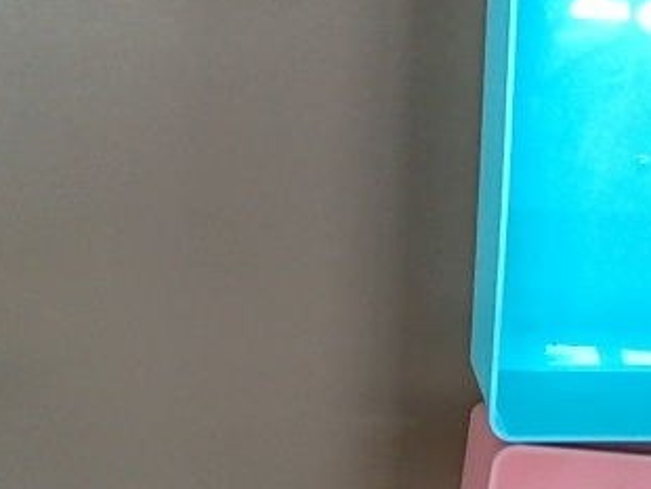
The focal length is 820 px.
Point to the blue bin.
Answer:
(500,179)

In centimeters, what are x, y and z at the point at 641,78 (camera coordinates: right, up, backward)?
(20.6, 10.8, -53.3)

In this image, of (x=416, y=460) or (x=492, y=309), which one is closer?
(x=492, y=309)

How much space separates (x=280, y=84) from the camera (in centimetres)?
50.4

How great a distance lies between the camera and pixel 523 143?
52.7 cm

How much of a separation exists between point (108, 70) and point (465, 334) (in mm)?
289

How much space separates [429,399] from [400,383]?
2.4cm

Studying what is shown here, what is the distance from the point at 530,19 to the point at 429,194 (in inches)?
4.98

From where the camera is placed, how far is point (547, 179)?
21.06 inches

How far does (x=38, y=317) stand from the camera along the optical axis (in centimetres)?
52.8

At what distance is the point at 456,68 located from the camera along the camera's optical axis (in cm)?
51.6

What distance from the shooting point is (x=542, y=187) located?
21.09 inches

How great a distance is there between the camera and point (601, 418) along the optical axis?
0.50 meters

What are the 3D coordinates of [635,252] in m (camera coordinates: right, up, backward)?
(0.209, -0.005, -0.555)

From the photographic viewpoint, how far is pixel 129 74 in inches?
19.60

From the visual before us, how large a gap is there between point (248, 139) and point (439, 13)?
0.14m
